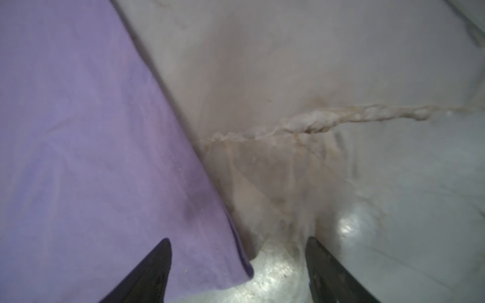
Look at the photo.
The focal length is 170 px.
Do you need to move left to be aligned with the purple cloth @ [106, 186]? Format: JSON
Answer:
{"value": true}
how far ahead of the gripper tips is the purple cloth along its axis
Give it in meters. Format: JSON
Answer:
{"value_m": 0.040}
